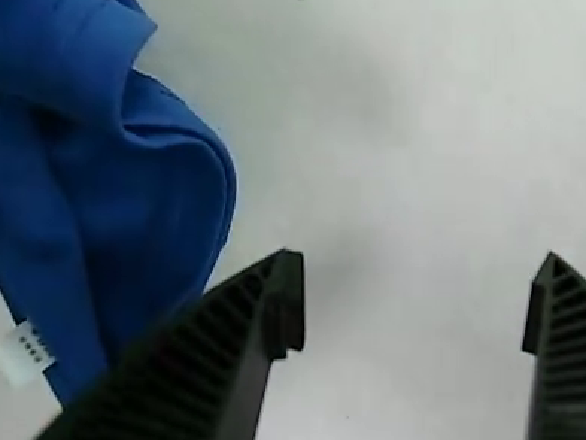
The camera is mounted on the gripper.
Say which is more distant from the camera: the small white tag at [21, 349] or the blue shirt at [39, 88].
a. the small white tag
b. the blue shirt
a.
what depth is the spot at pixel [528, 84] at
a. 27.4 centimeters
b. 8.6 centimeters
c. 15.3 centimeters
c.
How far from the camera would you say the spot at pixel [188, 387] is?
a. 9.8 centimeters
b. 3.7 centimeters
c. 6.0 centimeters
a.
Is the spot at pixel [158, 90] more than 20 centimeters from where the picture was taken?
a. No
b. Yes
a.
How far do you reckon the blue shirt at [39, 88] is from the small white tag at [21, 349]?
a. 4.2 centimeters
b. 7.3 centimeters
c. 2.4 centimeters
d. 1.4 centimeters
b.
